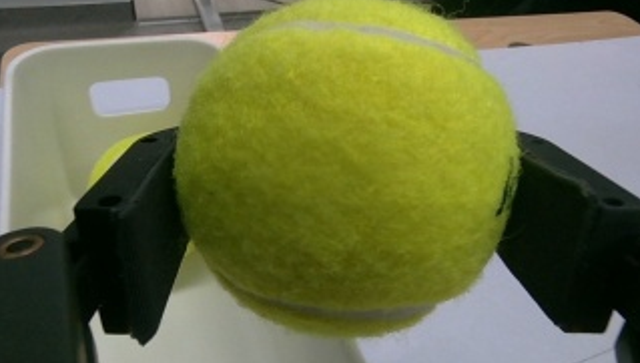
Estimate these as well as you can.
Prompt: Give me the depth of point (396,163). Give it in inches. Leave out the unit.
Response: 2.9

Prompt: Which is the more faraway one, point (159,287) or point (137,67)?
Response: point (137,67)

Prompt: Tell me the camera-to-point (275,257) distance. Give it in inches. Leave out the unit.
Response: 3.1

